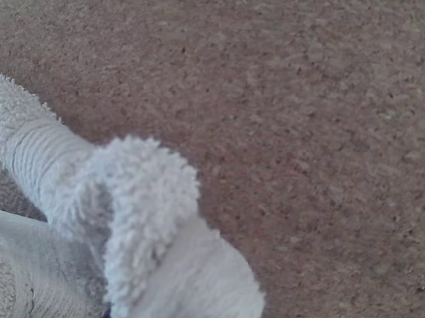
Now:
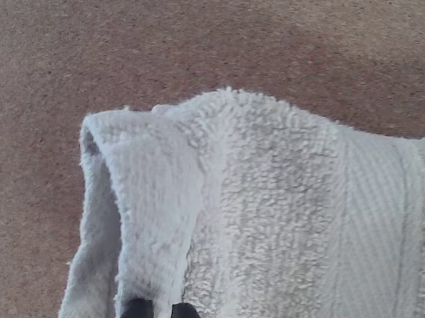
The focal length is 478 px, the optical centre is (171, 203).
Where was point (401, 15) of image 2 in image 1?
out of view
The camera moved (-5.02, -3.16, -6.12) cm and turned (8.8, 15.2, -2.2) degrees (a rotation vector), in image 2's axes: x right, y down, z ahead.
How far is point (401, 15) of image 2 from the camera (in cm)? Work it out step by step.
In image 1: out of view, so can't triangulate
Depth ~ 14.7 cm
